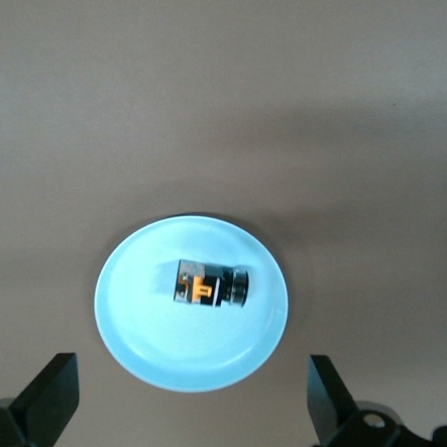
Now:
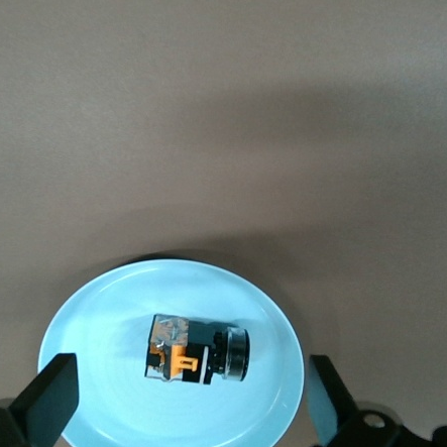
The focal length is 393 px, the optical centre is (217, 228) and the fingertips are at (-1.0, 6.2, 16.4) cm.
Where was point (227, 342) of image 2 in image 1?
[232, 279]
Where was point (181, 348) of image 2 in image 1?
[200, 279]
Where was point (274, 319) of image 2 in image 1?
[268, 266]
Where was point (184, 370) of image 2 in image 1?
[201, 296]
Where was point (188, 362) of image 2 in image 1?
[205, 289]
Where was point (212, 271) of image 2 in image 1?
[223, 227]
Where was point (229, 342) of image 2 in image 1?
[234, 279]
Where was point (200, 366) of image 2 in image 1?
[213, 293]
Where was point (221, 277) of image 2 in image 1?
[229, 232]
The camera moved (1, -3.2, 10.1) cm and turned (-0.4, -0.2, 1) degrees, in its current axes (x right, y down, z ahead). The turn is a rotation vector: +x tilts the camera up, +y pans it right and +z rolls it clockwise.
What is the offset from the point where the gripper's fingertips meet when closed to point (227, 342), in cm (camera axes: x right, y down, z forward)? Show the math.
Match in image 1: (232, 279)
Lens distortion: small
With the camera's turn undone = (232, 279) rotated by (0.4, 0.2, -1) degrees = (234, 276)
Disparity in y = 276 − 342 = -66 px
Pixels from centre = 276 − 228 = 48 px
Depth = (focal length × move down − pixels from centre × move ahead) / disparity = (393 × (-3.2) − 48 × 10.1) / (-66) = (-1257.6 − 484.8) / (-66) = -1742.4 / (-66) = 26.4 cm
Right of the camera = (x − centre x) × depth / focal length = (227 − 217) × 26.4 / 393 = 0.7 cm
Down from the camera = (y − centre y) × depth / focal length = (342 − 228) × 26.4 / 393 = 7.7 cm
Offset = (right, down, depth) − fingertips = (0.7, 7.7, 26.4) − (-1.0, 6.2, 16.4) = (1.7, 1.5, 10.0) cm
Between the fingers? no
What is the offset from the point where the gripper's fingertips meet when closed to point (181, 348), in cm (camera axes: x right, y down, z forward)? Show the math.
Match in image 1: (200, 279)
Lens distortion: small
With the camera's turn undone = (200, 279) rotated by (0.4, 0.2, -1) degrees = (202, 276)
Disparity in y = 276 − 348 = -72 px
Pixels from centre = 276 − 228 = 48 px
Depth = (focal length × move down − pixels from centre × move ahead) / disparity = (393 × (-3.2) − 48 × 10.1) / (-72) = (-1257.6 − 484.8) / (-72) = -1742.4 / (-72) = 24.2 cm
Right of the camera = (x − centre x) × depth / focal length = (181 − 217) × 24.2 / 393 = -2.2 cm
Down from the camera = (y − centre y) × depth / focal length = (348 − 228) × 24.2 / 393 = 7.4 cm
Offset = (right, down, depth) − fingertips = (-2.2, 7.4, 24.2) − (-1.0, 6.2, 16.4) = (-1.2, 1.2, 7.8) cm
Between the fingers? no
